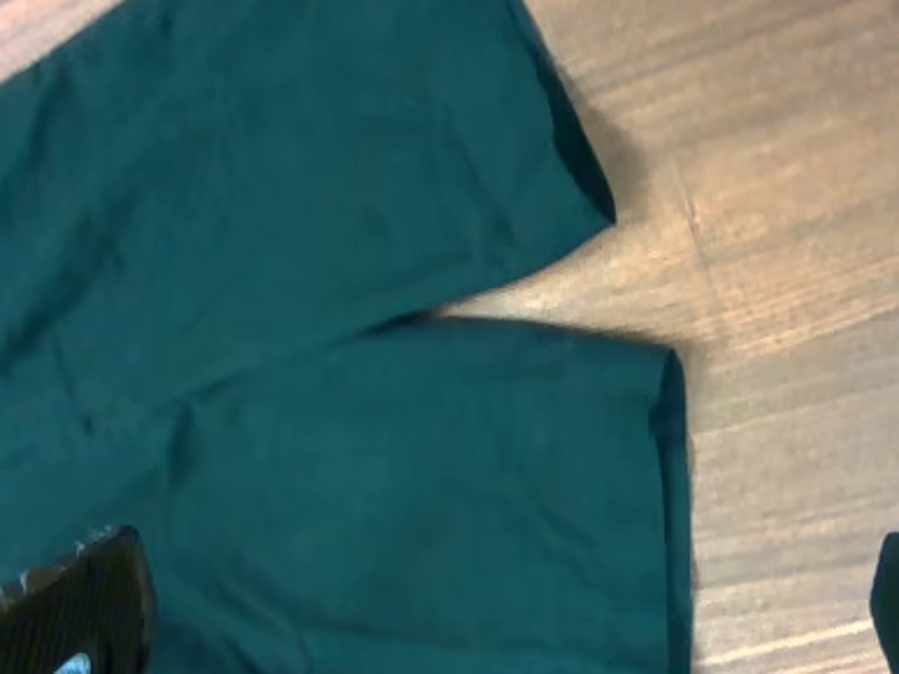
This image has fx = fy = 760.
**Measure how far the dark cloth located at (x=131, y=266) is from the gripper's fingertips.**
Close to 425 mm.

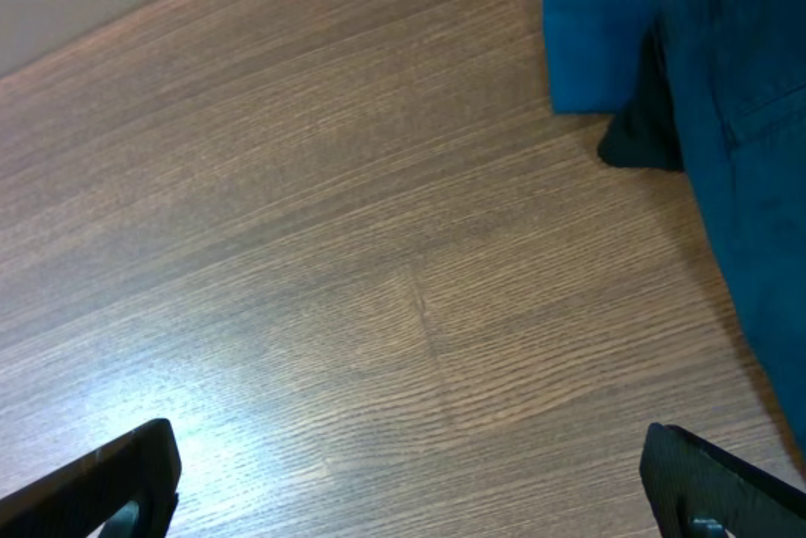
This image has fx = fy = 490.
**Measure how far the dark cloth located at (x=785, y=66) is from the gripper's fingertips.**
Close to 248 mm.

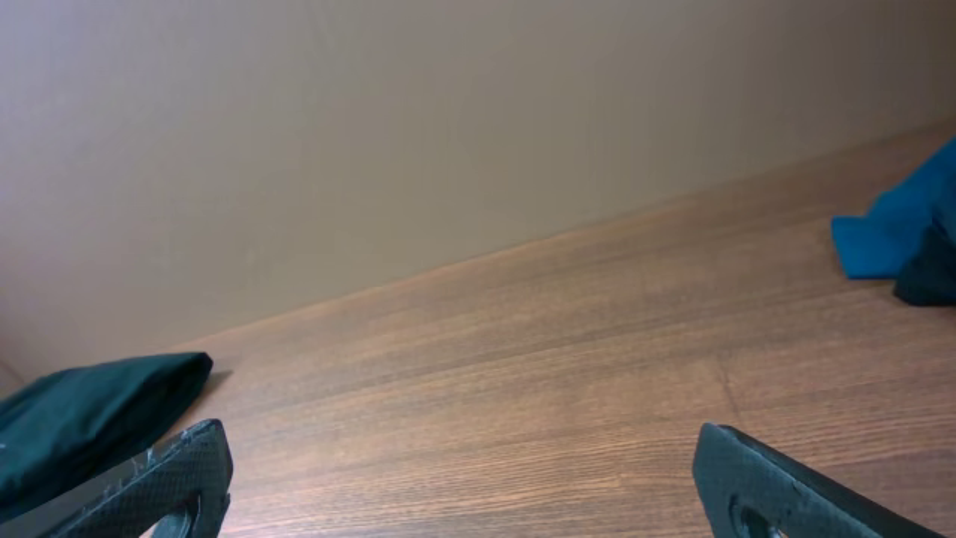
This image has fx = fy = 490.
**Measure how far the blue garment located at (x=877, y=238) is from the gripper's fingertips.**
Close to 425 mm.

